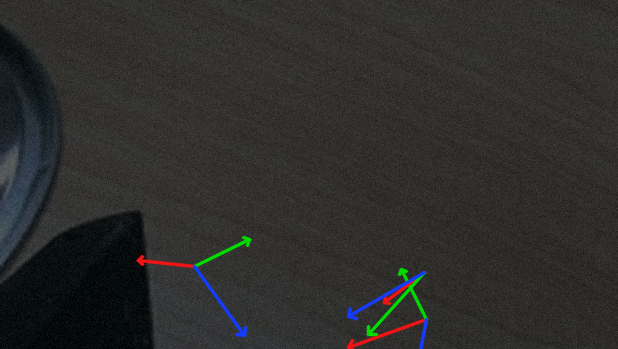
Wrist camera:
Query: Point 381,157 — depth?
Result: 7.5in.
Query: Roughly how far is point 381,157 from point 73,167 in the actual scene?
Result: 3.3in.
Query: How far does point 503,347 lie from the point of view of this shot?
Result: 6.1in.
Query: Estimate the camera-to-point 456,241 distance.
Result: 6.8in.
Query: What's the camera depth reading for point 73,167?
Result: 7.3in.
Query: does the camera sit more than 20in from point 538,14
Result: No.
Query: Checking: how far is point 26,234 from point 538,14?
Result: 6.9in.
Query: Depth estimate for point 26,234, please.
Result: 6.7in.
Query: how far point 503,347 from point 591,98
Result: 3.7in.
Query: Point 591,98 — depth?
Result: 8.2in.
